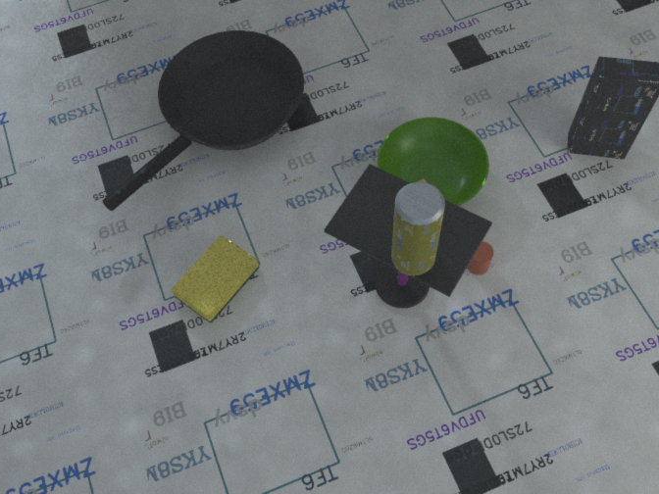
What distance separates the sponge @ (x=215, y=278) from the camera? No need to be exact.
=> 42 inches
Compared with the pan @ (x=223, y=98), is the box @ (x=615, y=106) closer to the camera? Write 1 for yes and 0 for no.
=> 1
Roughly how far is the can @ (x=417, y=227) from the box @ (x=615, y=106) in the actual scene? No need to be exact.
=> 18 inches
Nearer to camera: the spot at (x=300, y=489), or the can @ (x=417, y=227)?
=> The can @ (x=417, y=227)
the depth at the spot at (x=57, y=395)? No need to be exact.
=> 41 inches
Which has more distance from the camera: the spot at (x=574, y=45) or the spot at (x=211, y=300)?
=> The spot at (x=574, y=45)
Between the sponge @ (x=215, y=278) and the pan @ (x=223, y=98), what's the distance? No need to be exact.
=> 14 inches
How far does the camera sit from the spot at (x=198, y=300)? No need to be exact.
=> 42 inches
